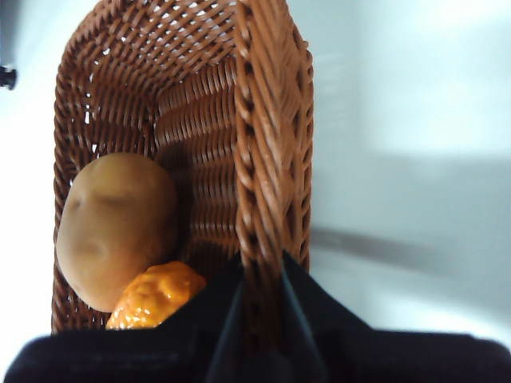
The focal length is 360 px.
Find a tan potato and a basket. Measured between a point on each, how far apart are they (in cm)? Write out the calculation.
Tan potato: at (111, 223), depth: about 18.9 cm
Basket: at (271, 144), depth: about 11.2 cm
Difference across the image: about 8.8 cm
Depth difference = 18.9 - 11.2 = 7.7 cm
Straight-line distance = sqrt(difference across the image^2 + depth difference^2) = sqrt(8.8^2 + 7.7^2) = 11.7 cm
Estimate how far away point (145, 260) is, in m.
0.20
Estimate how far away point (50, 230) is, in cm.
38.5
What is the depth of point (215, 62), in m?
0.22
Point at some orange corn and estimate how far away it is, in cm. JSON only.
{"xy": [156, 295], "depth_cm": 17.4}
